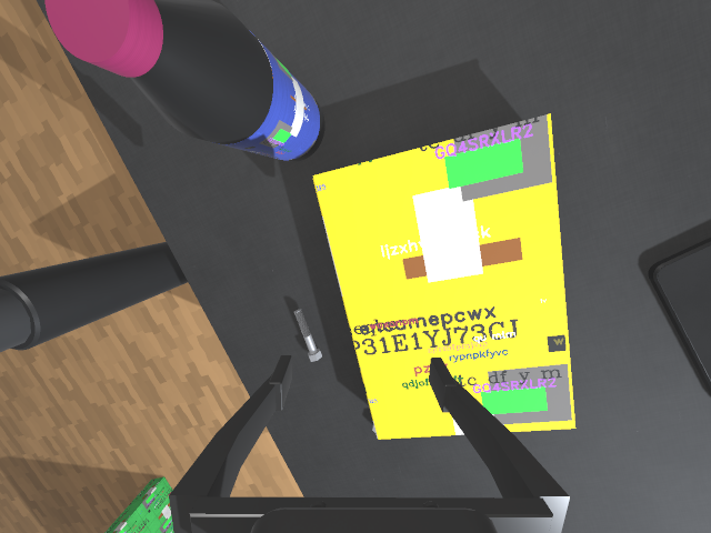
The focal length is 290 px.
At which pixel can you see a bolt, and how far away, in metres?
(308, 337), 0.291 metres

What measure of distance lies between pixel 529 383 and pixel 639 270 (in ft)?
0.417

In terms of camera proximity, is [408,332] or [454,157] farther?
[408,332]

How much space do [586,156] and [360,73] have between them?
186mm

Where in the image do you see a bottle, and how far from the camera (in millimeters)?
[197,71], 117 millimeters

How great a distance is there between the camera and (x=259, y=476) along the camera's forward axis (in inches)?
56.85

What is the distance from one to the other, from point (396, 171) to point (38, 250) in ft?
6.014

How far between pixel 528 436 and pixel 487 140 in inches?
11.05

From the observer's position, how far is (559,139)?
0.224 metres

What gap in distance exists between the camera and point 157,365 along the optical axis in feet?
4.515

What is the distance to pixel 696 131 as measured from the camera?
20.9 cm

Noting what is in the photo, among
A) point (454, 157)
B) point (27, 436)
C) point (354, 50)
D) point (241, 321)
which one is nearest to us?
point (454, 157)

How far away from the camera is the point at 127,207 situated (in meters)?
1.195

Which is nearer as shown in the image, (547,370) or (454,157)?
(454,157)

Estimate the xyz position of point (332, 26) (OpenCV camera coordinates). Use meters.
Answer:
(-0.018, -0.188, 0.230)

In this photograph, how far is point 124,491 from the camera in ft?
5.380

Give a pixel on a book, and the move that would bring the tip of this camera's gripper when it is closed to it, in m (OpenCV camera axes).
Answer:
(456,279), offset (0.075, -0.053, 0.048)

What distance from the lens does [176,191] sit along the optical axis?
0.939 ft

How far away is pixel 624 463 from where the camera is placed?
27.9cm

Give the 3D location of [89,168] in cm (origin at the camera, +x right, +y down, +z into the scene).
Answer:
(-107.0, -39.5, 118.0)
